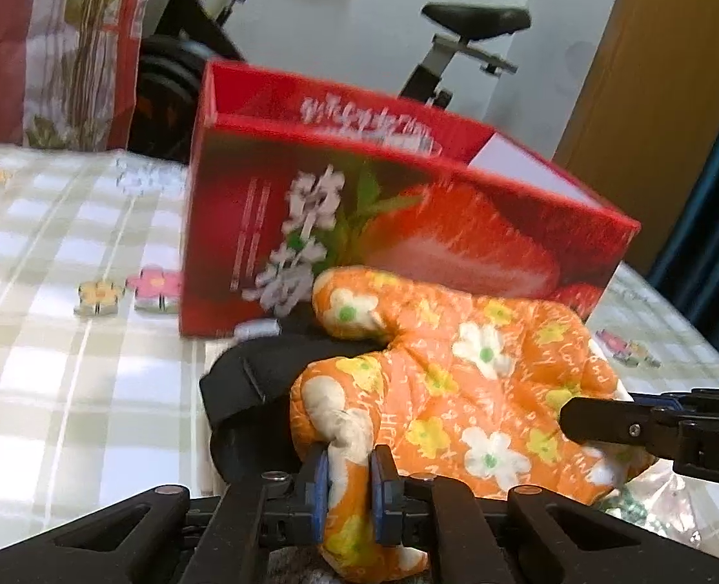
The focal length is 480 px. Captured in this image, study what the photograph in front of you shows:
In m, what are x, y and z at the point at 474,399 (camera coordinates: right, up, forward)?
(0.048, -0.044, 0.195)

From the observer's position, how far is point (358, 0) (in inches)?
45.29

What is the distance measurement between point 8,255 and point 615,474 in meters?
0.386

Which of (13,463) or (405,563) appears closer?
(405,563)

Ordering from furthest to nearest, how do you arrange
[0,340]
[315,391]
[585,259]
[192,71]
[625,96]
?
[192,71] > [625,96] > [585,259] > [0,340] > [315,391]

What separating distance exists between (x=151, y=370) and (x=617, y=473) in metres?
0.233

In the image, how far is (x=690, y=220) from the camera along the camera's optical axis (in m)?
0.794

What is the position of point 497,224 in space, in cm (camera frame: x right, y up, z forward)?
(8.1, 4.1, 27.7)

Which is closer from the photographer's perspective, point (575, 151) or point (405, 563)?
point (405, 563)

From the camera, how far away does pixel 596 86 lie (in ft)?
2.400

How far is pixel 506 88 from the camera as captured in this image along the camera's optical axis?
1202 mm

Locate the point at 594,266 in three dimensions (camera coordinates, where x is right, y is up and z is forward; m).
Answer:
(0.169, 0.022, 0.321)

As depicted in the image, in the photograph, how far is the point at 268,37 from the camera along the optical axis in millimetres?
1188

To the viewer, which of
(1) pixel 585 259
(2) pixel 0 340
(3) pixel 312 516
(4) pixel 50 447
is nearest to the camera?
(3) pixel 312 516

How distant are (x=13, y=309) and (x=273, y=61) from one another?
118.0 centimetres

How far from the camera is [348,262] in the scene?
26.5 centimetres

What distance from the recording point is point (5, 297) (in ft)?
0.794

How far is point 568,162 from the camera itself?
796 mm

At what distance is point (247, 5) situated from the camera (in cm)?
113.8

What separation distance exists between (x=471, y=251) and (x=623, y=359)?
236 mm

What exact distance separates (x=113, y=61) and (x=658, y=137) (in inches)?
40.14

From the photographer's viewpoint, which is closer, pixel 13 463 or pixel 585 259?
pixel 13 463

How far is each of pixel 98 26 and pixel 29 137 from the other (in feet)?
0.793
